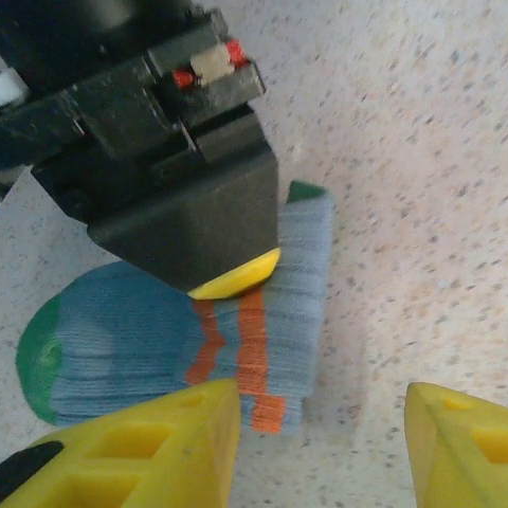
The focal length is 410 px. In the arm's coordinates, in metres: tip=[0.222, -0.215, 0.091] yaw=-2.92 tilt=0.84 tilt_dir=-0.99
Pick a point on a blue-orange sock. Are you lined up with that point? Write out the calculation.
Blue-orange sock: pixel (137, 339)
Where the gripper would land if lowered vertically: (397, 394)
Gap right in the image ≈ -0.124 m
Gap up in the image ≈ 0.024 m
Image right, in the arm's axes = (cos(yaw), sin(yaw)) = (cos(-2.92), sin(-2.92)) = (-0.976, -0.220)
Image up, in the arm's axes = (-sin(yaw), cos(yaw)) = (0.220, -0.976)
Move = gap right × image right + gap up × image up = -0.124 × (-0.976, -0.220) + 0.024 × (0.220, -0.976) = (0.126, 0.004) m
New position = tip + move = (0.222, -0.215) + (0.126, 0.004) = (0.348, -0.211) m
Length of the move = √(0.126² + 0.004²) = 0.126 m
Lined up (within 0.02 m)? 0.126 ≥ 0.02, so no
